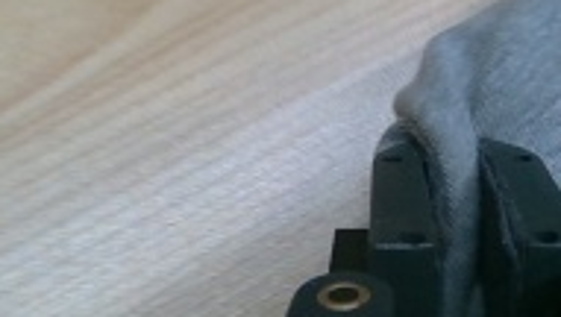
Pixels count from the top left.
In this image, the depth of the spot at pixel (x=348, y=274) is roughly 7.4 centimeters.
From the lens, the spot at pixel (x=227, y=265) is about 11.8 centimeters away.
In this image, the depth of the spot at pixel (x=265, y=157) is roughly 12.6 centimeters.
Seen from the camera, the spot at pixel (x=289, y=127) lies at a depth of 12.8 centimeters.
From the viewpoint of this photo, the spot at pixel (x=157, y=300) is 11.5 centimeters away.
